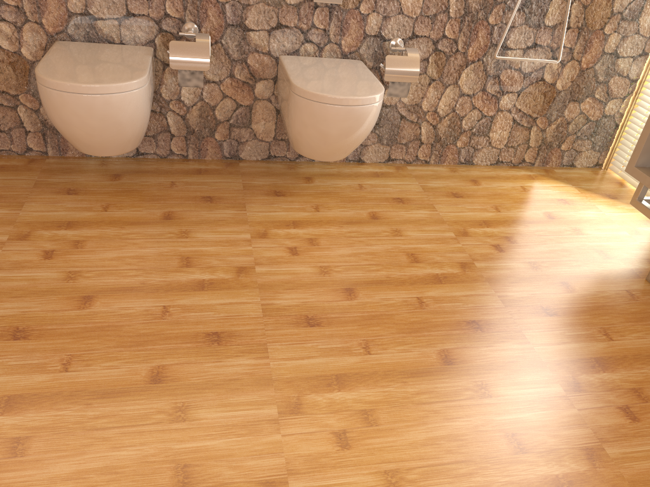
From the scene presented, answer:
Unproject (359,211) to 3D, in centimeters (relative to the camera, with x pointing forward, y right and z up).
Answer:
(238, 15, 14)

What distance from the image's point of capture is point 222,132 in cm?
255

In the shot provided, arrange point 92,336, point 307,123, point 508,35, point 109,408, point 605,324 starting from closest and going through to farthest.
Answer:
point 109,408
point 92,336
point 605,324
point 307,123
point 508,35

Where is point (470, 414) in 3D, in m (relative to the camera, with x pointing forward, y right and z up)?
(1.51, 0.39, -0.46)

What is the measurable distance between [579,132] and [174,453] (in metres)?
2.54

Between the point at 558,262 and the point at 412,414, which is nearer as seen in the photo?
the point at 412,414

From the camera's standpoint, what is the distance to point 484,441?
1.44 m

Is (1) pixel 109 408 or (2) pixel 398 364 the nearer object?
(1) pixel 109 408

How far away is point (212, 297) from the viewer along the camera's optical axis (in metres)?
1.80

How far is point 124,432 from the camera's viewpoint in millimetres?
1345

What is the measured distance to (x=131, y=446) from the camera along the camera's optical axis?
1.32m

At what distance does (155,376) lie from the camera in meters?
1.50

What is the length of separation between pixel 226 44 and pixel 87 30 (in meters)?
0.54

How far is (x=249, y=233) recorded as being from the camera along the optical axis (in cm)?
214

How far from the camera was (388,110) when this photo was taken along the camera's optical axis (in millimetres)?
2640

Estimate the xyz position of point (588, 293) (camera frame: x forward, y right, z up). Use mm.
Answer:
(2064, 967, -183)

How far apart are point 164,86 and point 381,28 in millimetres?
960

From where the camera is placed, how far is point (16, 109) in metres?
2.32

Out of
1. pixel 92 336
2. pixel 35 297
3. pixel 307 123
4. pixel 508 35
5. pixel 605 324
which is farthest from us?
pixel 508 35

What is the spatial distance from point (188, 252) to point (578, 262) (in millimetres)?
1509

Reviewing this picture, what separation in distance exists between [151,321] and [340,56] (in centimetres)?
143

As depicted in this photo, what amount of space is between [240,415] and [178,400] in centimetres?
17

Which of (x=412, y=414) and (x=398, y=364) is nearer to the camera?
(x=412, y=414)
